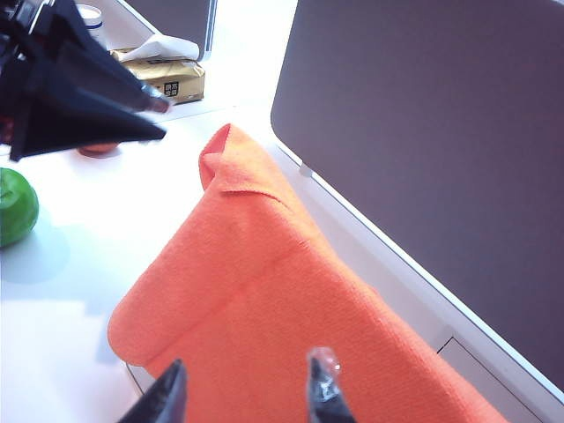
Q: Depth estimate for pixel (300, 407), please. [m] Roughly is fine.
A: Around 0.25 meters.
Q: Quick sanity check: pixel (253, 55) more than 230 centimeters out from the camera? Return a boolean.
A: false
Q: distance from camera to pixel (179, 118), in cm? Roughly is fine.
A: 67 centimeters, roughly.
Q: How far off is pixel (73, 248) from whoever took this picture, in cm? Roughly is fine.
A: It's roughly 45 centimeters from the lens.
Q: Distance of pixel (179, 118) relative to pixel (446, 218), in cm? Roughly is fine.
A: Best guess: 45 centimeters.
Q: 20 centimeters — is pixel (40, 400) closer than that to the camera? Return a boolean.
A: false
